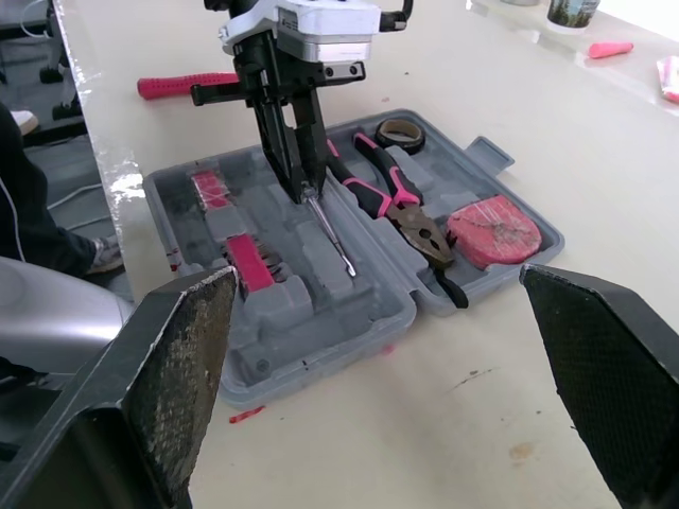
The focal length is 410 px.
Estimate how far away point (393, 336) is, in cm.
23.5
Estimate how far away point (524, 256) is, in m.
0.27
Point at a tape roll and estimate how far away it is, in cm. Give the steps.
Position in the image: (401, 133)
Opposite edges: (377, 128), (424, 141)
Apparent size = √((424 - 377)² + (141 - 128)²) = 49 px
True size ≈ 4.3 cm
Depth = focal length · true size / apparent size = 410 · 4.3 / 49 = 36.0 cm
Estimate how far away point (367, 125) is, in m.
0.37
